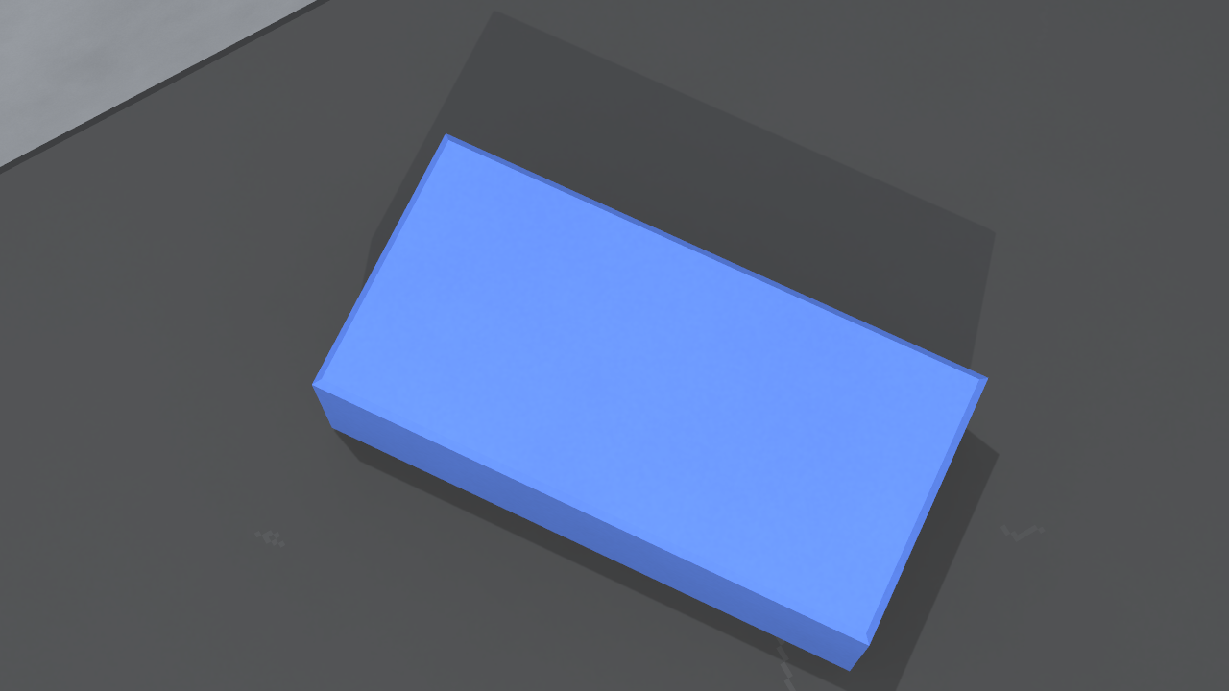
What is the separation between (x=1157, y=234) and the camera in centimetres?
33.0

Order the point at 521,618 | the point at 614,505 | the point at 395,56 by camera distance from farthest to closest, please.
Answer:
the point at 395,56
the point at 521,618
the point at 614,505

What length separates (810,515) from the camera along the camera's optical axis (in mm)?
292

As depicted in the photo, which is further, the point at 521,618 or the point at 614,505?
the point at 521,618

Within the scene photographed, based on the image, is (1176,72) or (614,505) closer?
(614,505)

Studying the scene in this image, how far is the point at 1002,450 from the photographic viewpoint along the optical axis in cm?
32.1

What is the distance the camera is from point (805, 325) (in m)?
0.299

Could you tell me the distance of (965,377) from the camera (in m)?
0.297

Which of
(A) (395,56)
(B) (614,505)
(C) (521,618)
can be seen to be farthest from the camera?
(A) (395,56)

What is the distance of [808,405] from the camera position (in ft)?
0.972

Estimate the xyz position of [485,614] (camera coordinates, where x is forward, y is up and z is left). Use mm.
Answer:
(314, -38, 18)

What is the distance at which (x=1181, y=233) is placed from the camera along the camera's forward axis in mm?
330

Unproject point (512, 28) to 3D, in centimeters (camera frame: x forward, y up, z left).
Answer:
(33.9, 4.8, 1.5)

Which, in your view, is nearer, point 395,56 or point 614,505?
point 614,505

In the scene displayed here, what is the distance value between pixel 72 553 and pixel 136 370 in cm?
2.8

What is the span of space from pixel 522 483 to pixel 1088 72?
111 millimetres

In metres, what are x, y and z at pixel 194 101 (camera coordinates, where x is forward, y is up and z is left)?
(0.335, 0.036, 0.063)

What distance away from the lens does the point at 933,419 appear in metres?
0.296

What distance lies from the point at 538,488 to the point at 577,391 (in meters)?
0.014

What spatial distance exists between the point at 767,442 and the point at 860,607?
0.025 metres

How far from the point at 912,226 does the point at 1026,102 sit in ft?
0.087

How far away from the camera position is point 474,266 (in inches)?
11.86

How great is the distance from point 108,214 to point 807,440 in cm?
11.0
